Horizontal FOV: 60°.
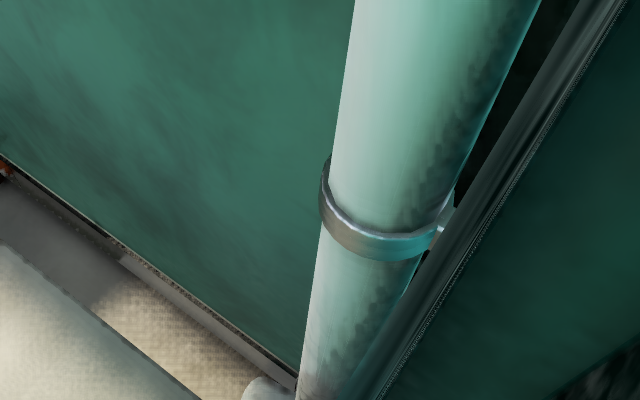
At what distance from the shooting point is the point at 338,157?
0.930 feet

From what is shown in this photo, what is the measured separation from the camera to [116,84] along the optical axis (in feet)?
1.897

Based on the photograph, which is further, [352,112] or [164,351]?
[164,351]

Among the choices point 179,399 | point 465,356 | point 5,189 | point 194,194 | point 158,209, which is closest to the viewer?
point 179,399

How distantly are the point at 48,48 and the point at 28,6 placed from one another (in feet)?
0.171

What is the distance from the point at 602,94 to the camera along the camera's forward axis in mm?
271

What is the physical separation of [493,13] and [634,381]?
0.265 metres

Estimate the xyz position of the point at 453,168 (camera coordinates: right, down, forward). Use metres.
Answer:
(0.064, -0.015, 0.263)

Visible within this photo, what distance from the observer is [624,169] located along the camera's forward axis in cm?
29.2

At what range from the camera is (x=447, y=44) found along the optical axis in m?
0.195

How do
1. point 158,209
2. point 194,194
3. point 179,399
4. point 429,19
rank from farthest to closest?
point 158,209 → point 194,194 → point 179,399 → point 429,19

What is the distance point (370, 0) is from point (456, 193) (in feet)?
0.672

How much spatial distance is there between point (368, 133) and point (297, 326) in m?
0.535

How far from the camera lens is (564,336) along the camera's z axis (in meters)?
0.416

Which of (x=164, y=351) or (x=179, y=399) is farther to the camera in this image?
(x=164, y=351)

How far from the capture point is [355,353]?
45.3 cm

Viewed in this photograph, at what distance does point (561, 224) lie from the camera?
34.4 cm

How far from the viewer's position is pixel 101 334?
482mm

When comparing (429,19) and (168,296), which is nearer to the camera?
(429,19)

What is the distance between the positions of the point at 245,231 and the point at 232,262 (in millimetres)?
106

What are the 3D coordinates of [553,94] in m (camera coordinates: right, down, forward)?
(0.019, -0.009, 0.045)

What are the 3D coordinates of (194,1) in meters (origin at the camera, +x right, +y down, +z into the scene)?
(-0.093, -0.147, 0.410)

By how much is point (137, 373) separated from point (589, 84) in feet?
1.315
